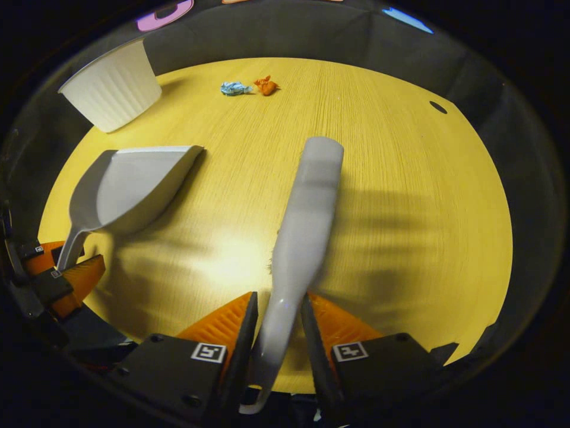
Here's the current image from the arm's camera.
(1) Give the pixel coordinates of the grey broom. If it isn't there, say 'n/a'.
Solution: (308, 208)
(2) How far off is point (138, 273) from whoever took this picture in inches? Answer in a sentence.
Solution: Its depth is about 6.5 inches.
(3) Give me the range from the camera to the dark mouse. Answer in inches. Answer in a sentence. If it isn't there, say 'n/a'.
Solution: n/a
(4) Camera distance of the orange scrap in inches? Tell me briefly. If it isn't there, say 'n/a'.
Solution: 10.0 inches or so.
(5) Point to the blue scrap. If it isn't there, say 'n/a'.
Solution: (235, 88)
